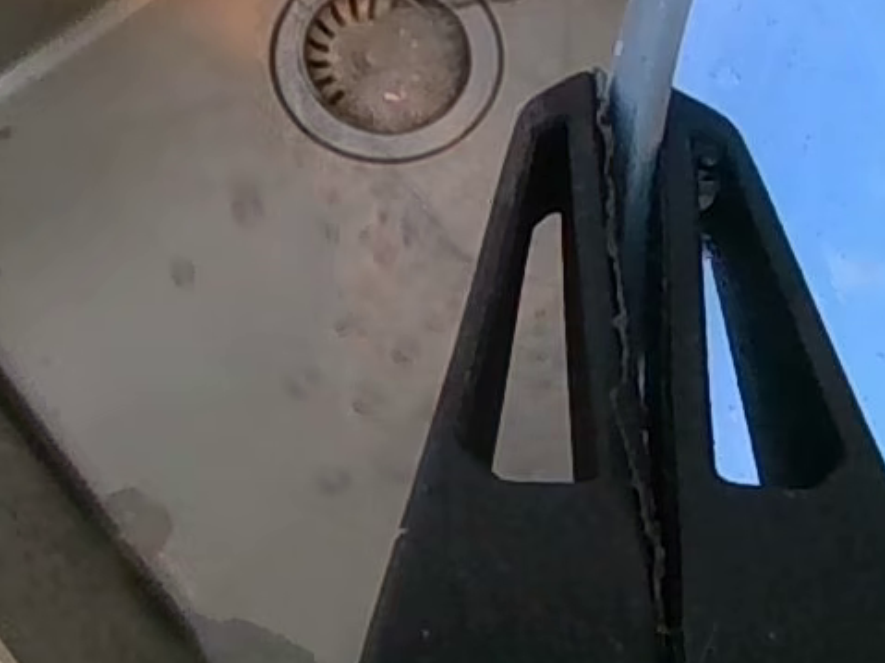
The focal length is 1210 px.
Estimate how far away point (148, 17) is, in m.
0.61
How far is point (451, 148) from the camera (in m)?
0.60
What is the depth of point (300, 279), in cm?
57.1
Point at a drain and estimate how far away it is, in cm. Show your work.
Location: (388, 32)
Opposite edges: (272, 59), (499, 59)
Size in the image = 499 - 272 = 227 px
Actual size ≈ 11.5 cm
Depth = focal length * actual size / size in the image = 1210 * 11.5 / 227 = 61.3 cm
